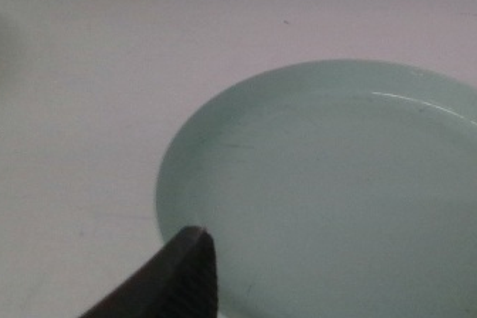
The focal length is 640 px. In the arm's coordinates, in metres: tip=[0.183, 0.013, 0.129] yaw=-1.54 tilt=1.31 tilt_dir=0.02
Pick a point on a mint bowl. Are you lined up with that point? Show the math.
Mint bowl: pixel (365, 183)
Going straight down, the gripper lands: below the image
Gap right in the image ≈ 0.019 m
Gap up in the image ≈ 0.153 m
Image right, in the arm's axes = (cos(yaw), sin(yaw)) = (cos(-1.54), sin(-1.54)) = (0.031, -1.000)
Image up, in the arm's axes = (-sin(yaw), cos(yaw)) = (1.000, 0.031)
Move = gap right * image right + gap up * image up = 0.019 * (0.031, -1.000) + 0.153 * (1.000, 0.031) = (0.154, -0.014) m
New position = tip + move = (0.183, 0.013) + (0.154, -0.014) = (0.337, -0.001) m
Length of the move = sqrt(0.154^2 + (-0.014)^2) = 0.155 m
Lined up (within 0.02 m)? 0.155 >= 0.02, so no
